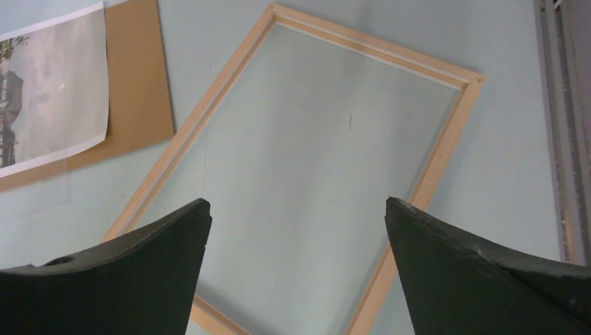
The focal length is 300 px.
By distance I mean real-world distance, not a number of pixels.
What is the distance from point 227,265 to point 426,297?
309mm

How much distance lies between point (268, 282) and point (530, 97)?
407 mm

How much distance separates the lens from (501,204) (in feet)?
1.144

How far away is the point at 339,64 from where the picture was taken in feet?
1.444

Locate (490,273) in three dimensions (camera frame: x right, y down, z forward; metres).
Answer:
(0.045, 0.024, 0.068)

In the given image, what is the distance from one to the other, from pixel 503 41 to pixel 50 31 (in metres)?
0.753

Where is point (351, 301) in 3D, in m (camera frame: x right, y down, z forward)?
(0.063, 0.151, 0.339)

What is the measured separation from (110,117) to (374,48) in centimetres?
41.5

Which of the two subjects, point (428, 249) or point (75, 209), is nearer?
point (428, 249)

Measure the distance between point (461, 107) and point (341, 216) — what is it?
0.211m

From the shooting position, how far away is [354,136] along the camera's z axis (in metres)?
0.403

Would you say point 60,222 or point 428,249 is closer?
point 428,249

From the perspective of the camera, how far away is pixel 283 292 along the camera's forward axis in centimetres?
35.3

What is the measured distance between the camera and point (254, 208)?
0.391m

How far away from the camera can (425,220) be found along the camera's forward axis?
109 millimetres

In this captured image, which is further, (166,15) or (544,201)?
(166,15)

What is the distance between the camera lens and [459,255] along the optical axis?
0.081 metres

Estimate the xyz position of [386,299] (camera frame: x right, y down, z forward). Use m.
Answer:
(0.101, 0.147, 0.332)

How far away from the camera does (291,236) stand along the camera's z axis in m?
0.372

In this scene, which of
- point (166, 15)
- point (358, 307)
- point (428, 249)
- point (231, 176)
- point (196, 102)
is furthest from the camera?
point (166, 15)

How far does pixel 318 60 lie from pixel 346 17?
0.086 meters

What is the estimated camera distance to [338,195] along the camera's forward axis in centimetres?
38.1

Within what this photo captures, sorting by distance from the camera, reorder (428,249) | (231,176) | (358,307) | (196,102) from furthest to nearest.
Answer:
1. (196,102)
2. (231,176)
3. (358,307)
4. (428,249)
